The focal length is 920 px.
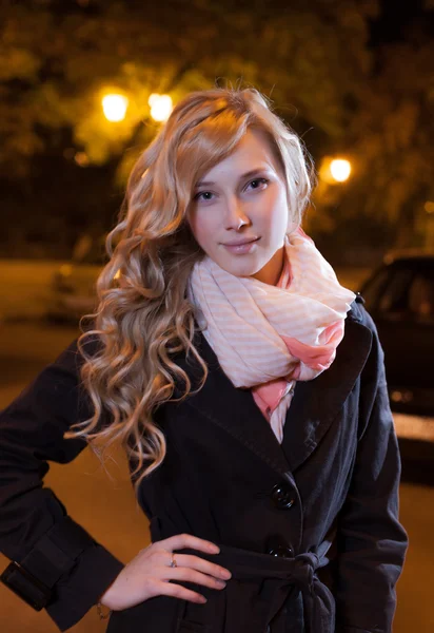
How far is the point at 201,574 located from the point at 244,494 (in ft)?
0.64

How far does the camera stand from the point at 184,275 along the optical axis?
2180mm

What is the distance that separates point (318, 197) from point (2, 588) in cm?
1401

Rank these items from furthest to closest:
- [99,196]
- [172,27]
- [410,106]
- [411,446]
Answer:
[99,196], [410,106], [172,27], [411,446]

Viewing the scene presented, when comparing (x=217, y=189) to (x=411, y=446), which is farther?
(x=411, y=446)

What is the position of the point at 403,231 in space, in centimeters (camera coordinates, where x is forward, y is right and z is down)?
(2472, 503, -228)

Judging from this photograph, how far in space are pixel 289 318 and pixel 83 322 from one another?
563 mm

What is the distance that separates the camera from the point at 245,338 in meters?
2.10

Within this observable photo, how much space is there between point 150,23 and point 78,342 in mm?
14267

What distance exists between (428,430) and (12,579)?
20.7 feet

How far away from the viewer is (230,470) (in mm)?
2045

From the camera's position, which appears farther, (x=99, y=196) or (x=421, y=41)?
(x=99, y=196)

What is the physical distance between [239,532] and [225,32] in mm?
14600

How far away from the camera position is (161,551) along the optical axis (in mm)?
2051

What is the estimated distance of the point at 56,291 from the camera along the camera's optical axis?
810 inches

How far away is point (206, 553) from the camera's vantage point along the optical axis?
2.03 meters

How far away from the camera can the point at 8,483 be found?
6.79 feet

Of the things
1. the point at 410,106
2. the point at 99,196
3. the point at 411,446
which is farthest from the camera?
the point at 99,196

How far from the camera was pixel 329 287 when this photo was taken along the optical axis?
222 cm

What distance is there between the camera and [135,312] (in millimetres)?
2139

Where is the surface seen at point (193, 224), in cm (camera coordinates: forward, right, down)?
(211, -5, -21)

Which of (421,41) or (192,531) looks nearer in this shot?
(192,531)

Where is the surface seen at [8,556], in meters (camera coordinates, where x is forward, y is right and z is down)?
(2.05, -0.46, 0.53)
